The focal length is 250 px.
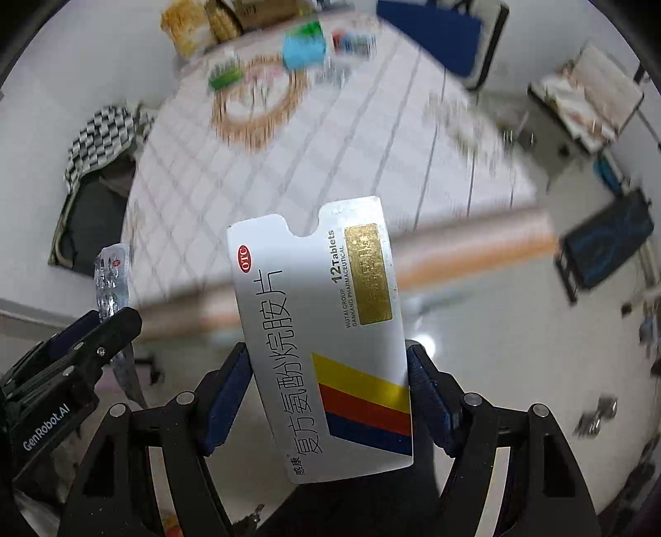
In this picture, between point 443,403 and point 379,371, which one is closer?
point 443,403

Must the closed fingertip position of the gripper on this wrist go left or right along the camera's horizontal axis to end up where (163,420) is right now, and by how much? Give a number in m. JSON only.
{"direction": "left", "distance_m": 0.052}

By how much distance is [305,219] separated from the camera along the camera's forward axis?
0.276m

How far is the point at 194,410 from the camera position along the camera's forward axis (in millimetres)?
66

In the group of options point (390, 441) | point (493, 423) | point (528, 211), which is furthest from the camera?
point (528, 211)

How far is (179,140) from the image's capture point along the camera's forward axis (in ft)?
1.275

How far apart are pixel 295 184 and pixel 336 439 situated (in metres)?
0.272

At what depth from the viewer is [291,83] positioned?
0.356 m

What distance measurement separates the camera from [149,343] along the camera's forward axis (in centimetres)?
28.8

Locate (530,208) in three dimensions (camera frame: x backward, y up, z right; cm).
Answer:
(-22.1, 8.5, 23.7)

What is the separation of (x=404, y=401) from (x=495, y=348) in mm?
879

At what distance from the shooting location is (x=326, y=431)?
0.098 meters

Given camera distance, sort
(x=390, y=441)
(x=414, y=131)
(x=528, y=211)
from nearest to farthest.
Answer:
(x=390, y=441) < (x=528, y=211) < (x=414, y=131)

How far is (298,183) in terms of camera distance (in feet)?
0.956

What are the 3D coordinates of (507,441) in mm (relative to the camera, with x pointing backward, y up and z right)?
(-54, -52, 57)

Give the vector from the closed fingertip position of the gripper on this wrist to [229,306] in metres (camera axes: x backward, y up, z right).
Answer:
(-0.142, 0.007, -0.113)

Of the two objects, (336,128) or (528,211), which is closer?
(528,211)

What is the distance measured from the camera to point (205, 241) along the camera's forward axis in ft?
0.994

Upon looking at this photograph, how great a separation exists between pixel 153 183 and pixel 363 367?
496mm

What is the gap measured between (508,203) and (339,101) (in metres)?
0.276

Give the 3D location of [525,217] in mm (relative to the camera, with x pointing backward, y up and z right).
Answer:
(-221, 73, 226)

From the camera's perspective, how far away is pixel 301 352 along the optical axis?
98 millimetres

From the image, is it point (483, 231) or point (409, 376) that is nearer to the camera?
point (409, 376)

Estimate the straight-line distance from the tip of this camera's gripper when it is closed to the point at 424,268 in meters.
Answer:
0.149

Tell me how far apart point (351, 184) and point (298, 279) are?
211 millimetres

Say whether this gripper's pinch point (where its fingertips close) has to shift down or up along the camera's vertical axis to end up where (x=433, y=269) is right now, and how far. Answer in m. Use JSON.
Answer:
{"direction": "up", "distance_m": 0.047}

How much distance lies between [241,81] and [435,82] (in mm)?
390
